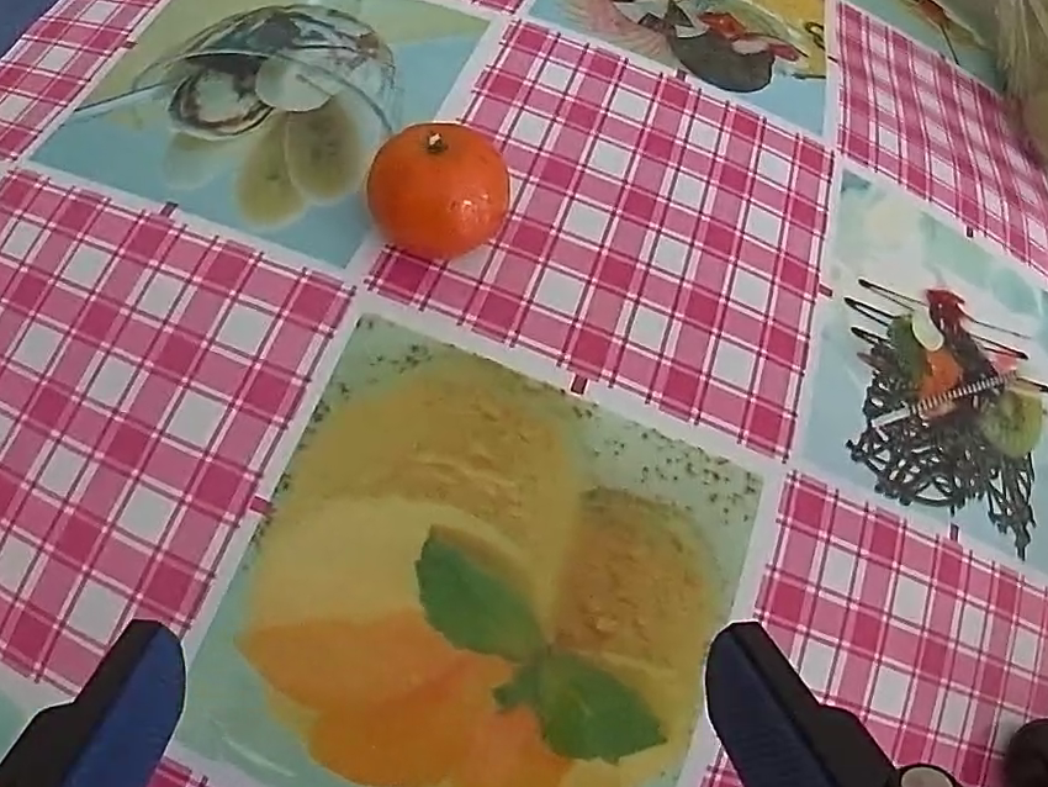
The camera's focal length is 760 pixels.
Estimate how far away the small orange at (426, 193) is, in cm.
19.5
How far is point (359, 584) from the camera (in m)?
0.168
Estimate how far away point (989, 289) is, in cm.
21.9
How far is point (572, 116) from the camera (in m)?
0.224
